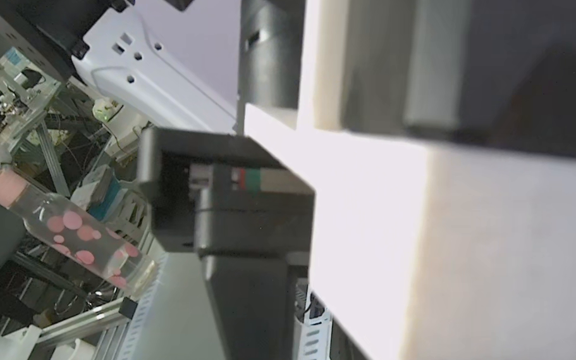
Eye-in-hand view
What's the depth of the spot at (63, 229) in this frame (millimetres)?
Approximately 732 millimetres.
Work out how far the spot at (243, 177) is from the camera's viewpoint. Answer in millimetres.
Somewhere near 111 millimetres.
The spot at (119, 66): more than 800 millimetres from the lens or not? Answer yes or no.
No.
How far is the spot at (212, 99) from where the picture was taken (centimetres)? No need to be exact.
Roughly 38 centimetres.
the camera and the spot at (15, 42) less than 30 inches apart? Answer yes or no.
Yes.
